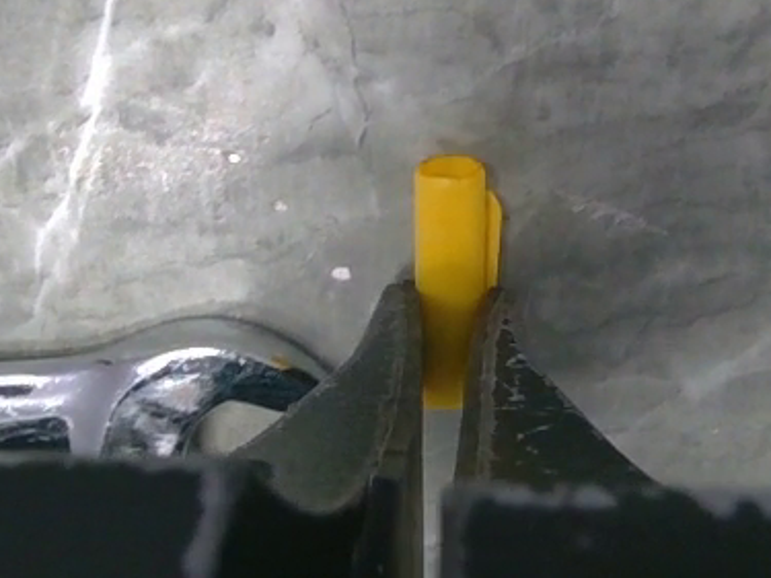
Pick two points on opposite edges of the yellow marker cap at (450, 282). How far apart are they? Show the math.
Physical size ≈ 1.3 cm
Edges: (416, 283), (496, 281)
Size in pixels = √((496 - 416)² + (283 - 281)²) = 80 px
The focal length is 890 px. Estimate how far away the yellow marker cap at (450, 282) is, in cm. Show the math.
Distance = focal length · physical size / size in pixels = 890 · 1.3 / 80 = 14.5 cm
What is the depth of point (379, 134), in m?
0.14
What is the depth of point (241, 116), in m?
0.14
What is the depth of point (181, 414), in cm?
15.1
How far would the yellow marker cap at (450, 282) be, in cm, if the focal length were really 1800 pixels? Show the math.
Distance = focal length · physical size / size in pixels = 1800 · 1.3 / 80 = 29.2 cm
